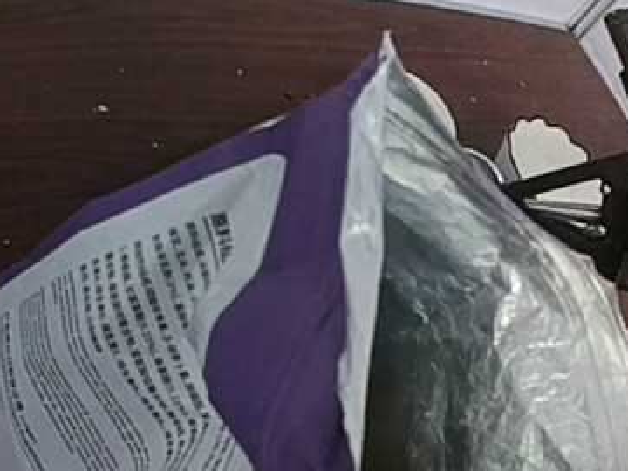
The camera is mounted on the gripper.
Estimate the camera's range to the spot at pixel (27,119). 42.1 centimeters.
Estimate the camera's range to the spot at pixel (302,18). 60.4 centimeters.
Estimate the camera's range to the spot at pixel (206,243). 13.6 centimeters.
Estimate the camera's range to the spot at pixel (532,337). 13.0 centimeters.
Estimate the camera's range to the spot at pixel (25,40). 45.4 centimeters.
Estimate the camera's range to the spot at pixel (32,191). 39.6 centimeters.
